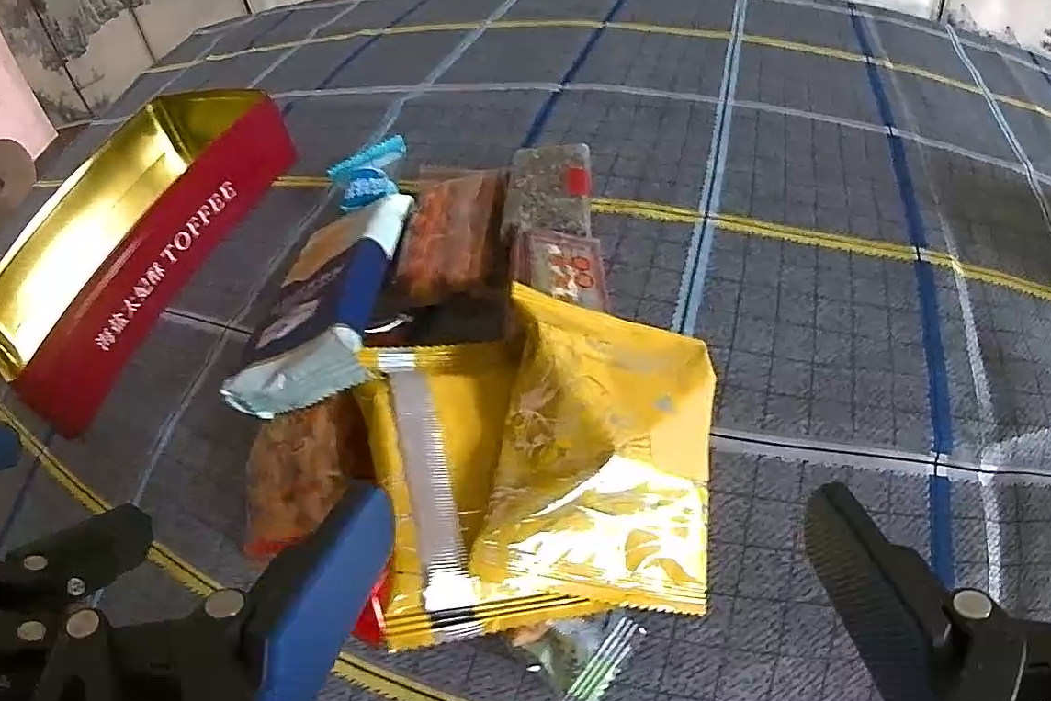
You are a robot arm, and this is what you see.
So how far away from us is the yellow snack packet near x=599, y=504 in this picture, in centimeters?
14.6
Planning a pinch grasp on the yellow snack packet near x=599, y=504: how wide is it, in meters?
0.063
